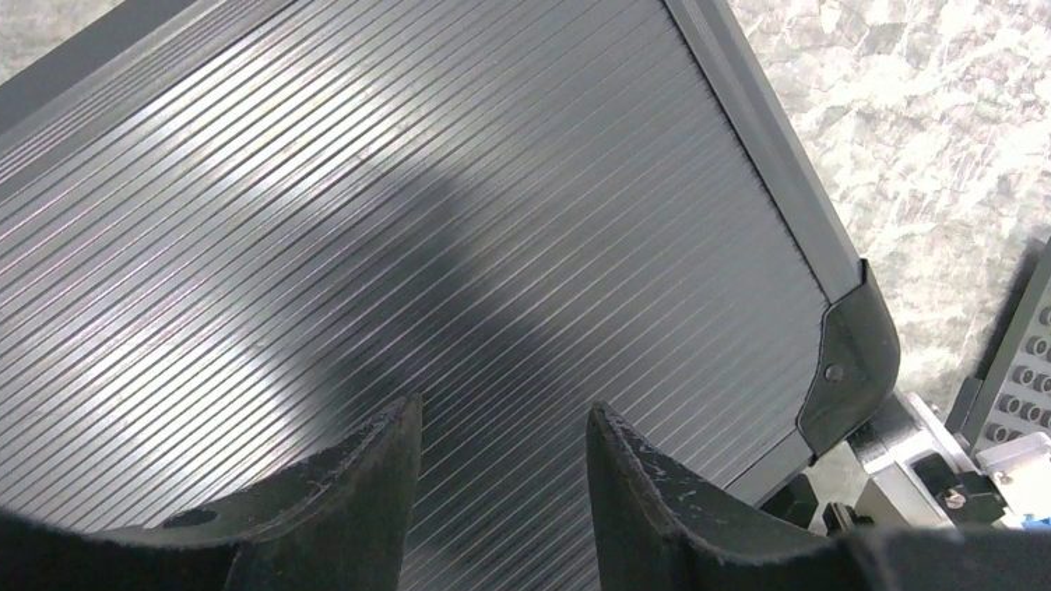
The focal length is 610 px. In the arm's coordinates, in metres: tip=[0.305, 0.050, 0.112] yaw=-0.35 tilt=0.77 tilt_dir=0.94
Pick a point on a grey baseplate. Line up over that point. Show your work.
Grey baseplate: at (1048, 390)
Where the gripper would land: (495, 401)
Offset right in the image ≈ 0.307 m
Offset up in the image ≈ -0.031 m
Image right, in the arm's axes = (cos(yaw), sin(yaw)) = (cos(-0.35), sin(-0.35)) = (0.939, -0.343)
Image up, in the arm's axes = (-sin(yaw), cos(yaw)) = (0.343, 0.939)
Move = offset right * image right + offset up * image up = 0.307 * (0.939, -0.343) + (-0.031) * (0.343, 0.939) = (0.278, -0.134) m
Target = tip + move = (0.305, 0.050) + (0.278, -0.134) = (0.583, -0.084) m
Length of the move = sqrt(0.278^2 + (-0.134)^2) = 0.309 m
Lined up to begin with (within 0.02 m)? 0.309 >= 0.02, so no
